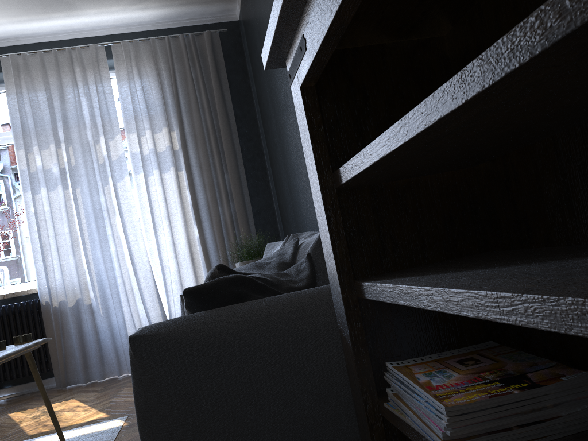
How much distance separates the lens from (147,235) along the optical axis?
14.1 ft

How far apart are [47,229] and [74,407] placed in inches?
61.4

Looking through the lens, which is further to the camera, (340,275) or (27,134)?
(27,134)

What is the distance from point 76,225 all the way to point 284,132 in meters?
1.93

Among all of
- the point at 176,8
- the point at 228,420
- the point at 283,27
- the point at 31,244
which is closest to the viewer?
the point at 283,27

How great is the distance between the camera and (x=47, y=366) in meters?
4.14

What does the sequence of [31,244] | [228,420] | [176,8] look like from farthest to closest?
[176,8]
[31,244]
[228,420]

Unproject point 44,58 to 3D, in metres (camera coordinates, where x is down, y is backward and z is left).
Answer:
(-1.43, -4.27, 2.09)

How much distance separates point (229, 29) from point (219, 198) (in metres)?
1.63

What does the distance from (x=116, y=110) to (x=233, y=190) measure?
54.8 inches

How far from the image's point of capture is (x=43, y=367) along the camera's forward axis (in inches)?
161

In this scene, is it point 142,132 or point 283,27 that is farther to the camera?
point 142,132

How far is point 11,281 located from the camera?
4457 mm

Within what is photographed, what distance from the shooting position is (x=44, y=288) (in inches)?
162

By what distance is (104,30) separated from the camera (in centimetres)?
454

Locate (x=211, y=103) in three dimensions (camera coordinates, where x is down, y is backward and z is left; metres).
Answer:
(-1.11, -4.50, 0.73)

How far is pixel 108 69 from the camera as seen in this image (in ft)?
14.3

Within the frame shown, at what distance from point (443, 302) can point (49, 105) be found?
14.2ft

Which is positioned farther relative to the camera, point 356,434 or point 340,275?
point 356,434

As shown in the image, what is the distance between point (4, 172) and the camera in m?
4.52

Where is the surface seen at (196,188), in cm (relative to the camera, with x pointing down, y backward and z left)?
(-35, -436, 83)

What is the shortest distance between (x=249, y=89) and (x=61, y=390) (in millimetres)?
3018

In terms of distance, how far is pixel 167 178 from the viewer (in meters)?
4.33
